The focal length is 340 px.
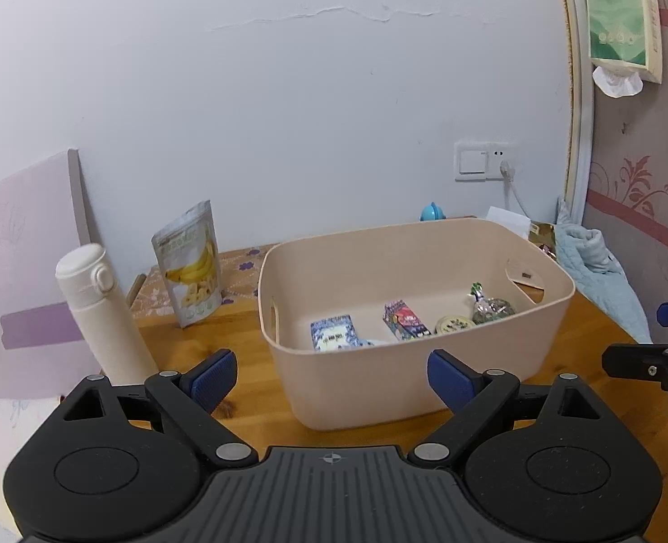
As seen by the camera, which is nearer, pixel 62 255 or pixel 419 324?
pixel 419 324

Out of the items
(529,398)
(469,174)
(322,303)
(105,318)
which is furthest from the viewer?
(469,174)

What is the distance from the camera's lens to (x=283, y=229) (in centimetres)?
67.8

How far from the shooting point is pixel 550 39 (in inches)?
22.21

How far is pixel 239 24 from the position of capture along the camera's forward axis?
47.1 cm

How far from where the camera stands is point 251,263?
2.010 feet

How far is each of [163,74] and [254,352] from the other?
0.516m

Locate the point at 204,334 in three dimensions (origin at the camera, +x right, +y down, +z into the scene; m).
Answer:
(-0.181, 0.088, 0.438)

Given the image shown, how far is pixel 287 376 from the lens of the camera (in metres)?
0.242

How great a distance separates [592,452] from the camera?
0.157ft

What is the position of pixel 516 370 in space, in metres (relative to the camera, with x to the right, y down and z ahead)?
(0.177, 0.096, 0.282)

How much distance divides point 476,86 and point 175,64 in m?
0.618

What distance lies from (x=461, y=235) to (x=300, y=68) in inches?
16.32

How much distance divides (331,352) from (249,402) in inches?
6.55

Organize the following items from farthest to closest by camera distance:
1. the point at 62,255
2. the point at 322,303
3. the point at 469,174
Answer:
the point at 469,174 > the point at 62,255 > the point at 322,303

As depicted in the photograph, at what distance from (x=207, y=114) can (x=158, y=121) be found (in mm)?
97

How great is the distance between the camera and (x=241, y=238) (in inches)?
26.24

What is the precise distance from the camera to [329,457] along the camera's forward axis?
0.196 ft

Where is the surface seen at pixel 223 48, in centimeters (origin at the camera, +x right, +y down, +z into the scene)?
(-19.8, -40.4, 48.7)

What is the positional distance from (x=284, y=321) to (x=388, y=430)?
179 millimetres

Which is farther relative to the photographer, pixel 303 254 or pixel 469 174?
pixel 469 174

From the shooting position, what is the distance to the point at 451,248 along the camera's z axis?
1.404 ft

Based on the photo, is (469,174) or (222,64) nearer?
(222,64)
